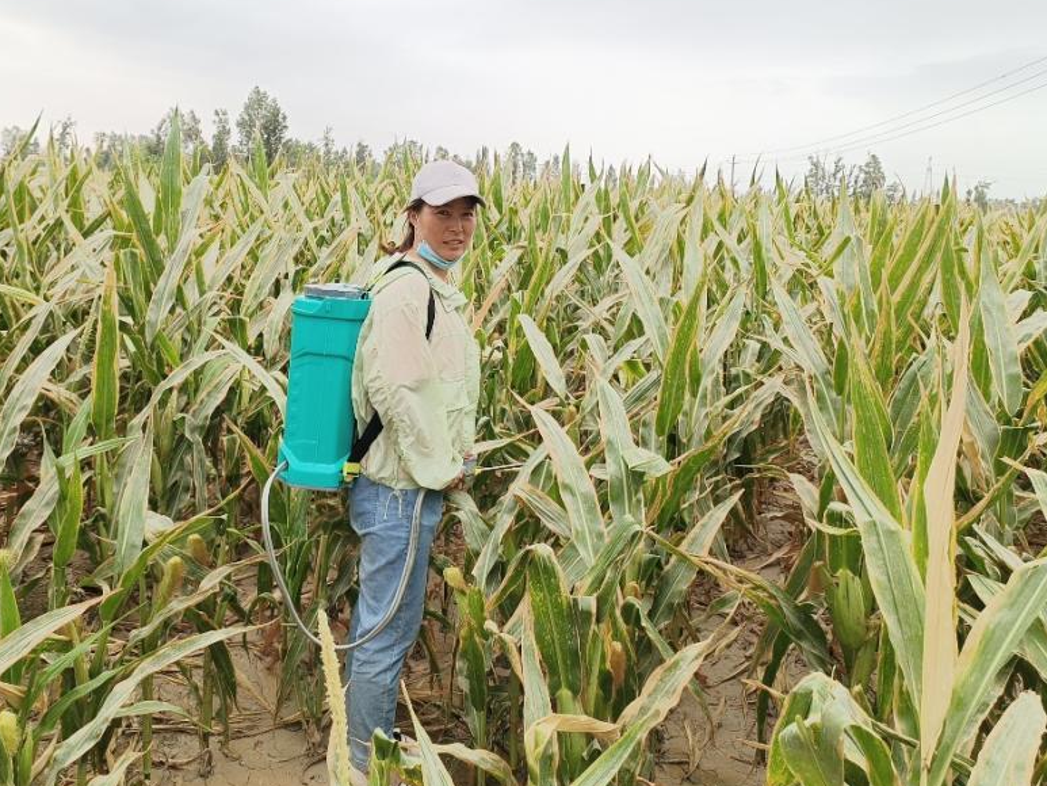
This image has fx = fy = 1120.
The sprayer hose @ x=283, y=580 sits 2.8 meters from the camera.
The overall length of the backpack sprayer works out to 0.9 meters.
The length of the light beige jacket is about 0.6 meters.
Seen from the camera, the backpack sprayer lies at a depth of 2.8 meters.
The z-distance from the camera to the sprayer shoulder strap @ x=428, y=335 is 2.9 meters.
